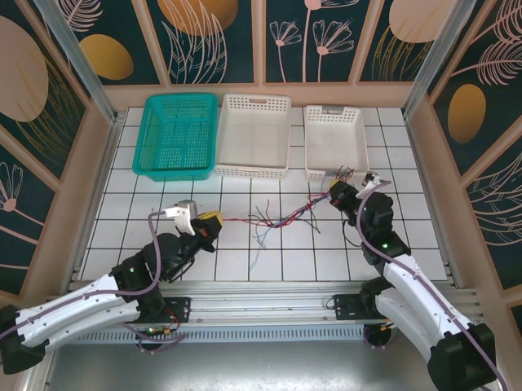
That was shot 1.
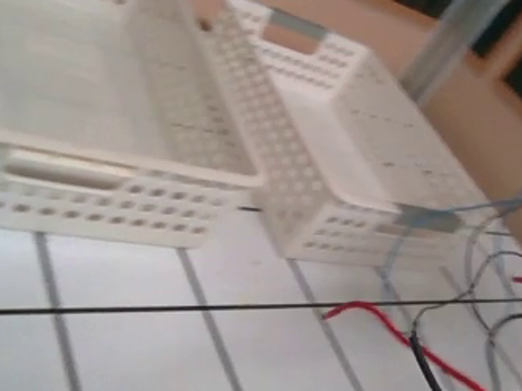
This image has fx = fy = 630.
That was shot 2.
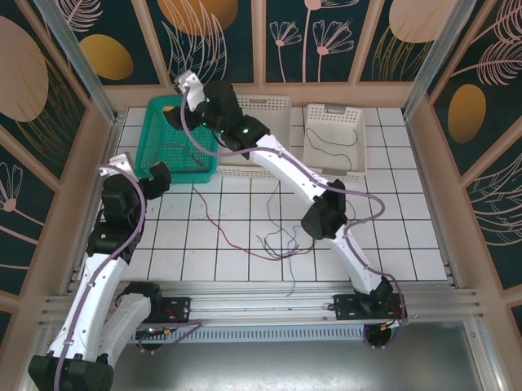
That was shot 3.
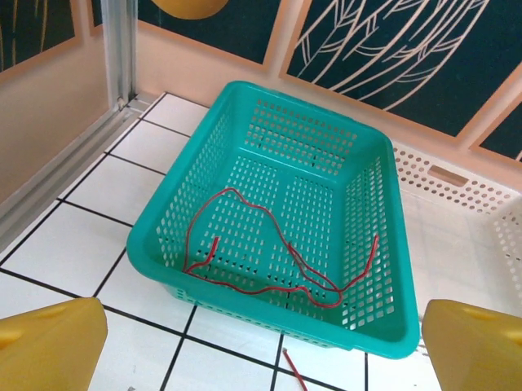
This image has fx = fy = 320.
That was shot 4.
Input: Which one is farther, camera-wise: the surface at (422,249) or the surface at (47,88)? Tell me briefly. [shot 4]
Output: The surface at (422,249) is farther.
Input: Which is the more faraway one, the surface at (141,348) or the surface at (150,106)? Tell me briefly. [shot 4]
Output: I think the surface at (150,106).
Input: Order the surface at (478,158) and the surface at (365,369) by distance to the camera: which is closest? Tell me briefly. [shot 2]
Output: Looks like the surface at (365,369).
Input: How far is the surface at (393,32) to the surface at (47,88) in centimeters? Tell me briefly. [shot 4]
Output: The distance is about 48.5 centimeters.
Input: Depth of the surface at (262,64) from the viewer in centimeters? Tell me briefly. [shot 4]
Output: About 53.0 centimeters from the camera.
